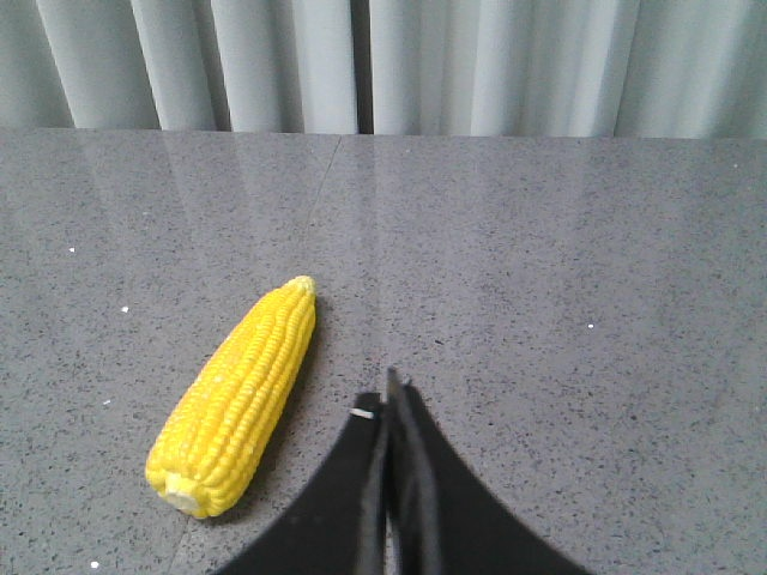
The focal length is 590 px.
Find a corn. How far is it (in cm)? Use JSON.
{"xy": [204, 458], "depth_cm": 27.8}
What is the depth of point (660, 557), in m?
0.277
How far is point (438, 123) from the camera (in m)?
0.715
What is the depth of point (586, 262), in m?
0.468
